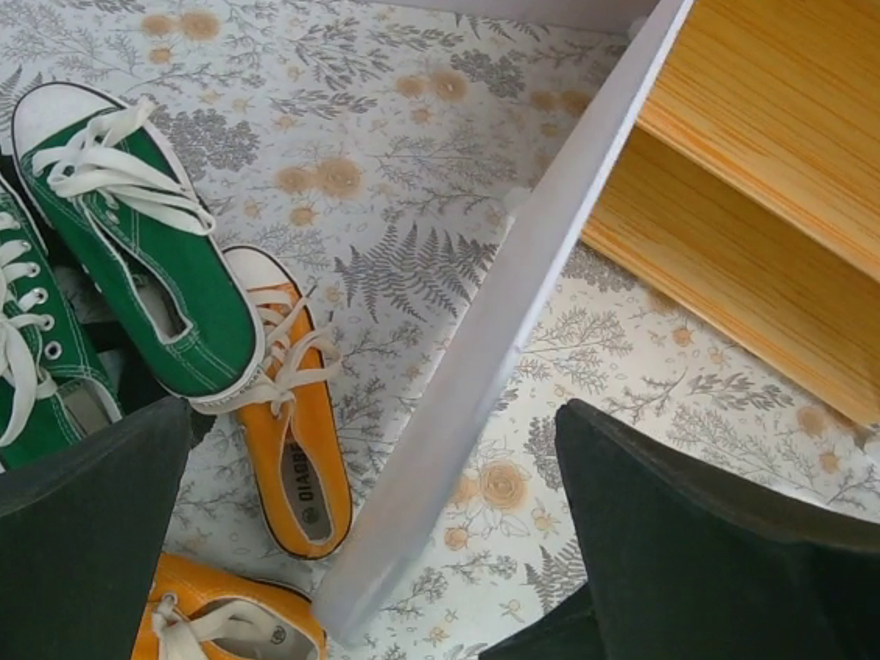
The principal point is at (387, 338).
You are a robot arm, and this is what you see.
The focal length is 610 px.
Find x, y, z, in inches, such that the green sneaker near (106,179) is at the fingertip point plus (x, y, z) along the camera axes x right, y down, z forward. (-5.8, -4.1, 7.0)
From the spot where the gripper fingertips meet, where is the orange shoe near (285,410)? I want three numbers in inches, along the camera axes x right, y down, z forward. (-2.5, 1.2, 10.5)
